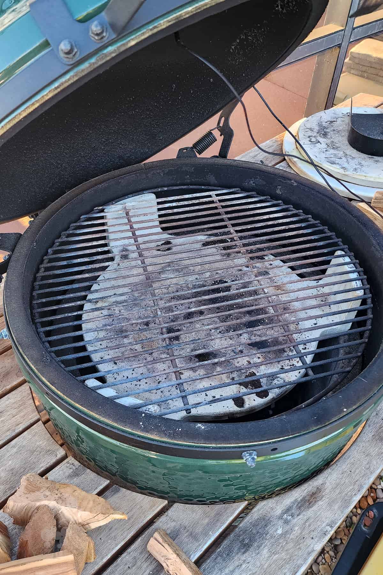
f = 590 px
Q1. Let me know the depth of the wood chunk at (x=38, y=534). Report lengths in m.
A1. 0.707 metres

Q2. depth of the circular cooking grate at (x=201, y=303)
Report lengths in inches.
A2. 34.2 inches

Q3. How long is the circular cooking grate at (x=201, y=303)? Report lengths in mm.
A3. 480 millimetres

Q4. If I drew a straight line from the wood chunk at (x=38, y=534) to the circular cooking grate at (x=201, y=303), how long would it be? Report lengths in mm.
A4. 375 millimetres

